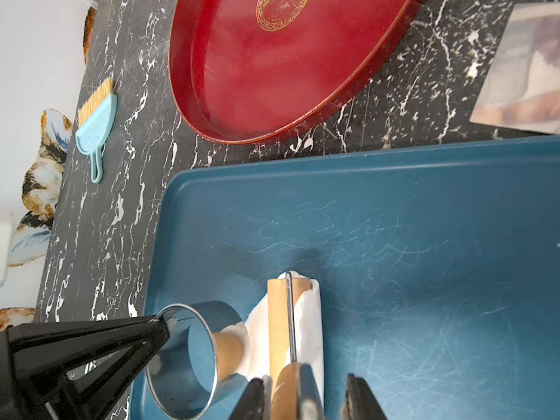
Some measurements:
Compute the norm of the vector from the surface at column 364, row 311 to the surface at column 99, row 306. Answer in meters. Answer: 0.386
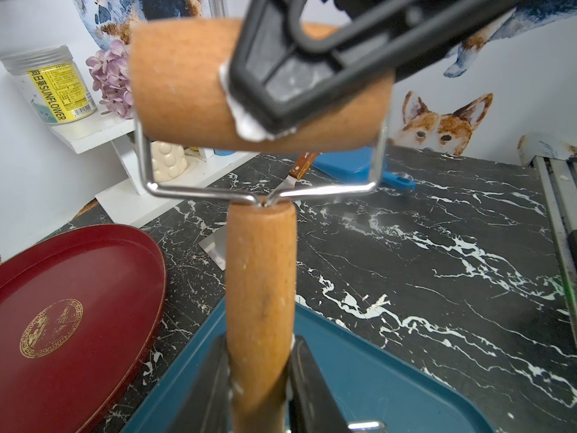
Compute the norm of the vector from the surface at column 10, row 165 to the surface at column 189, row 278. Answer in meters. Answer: 0.363
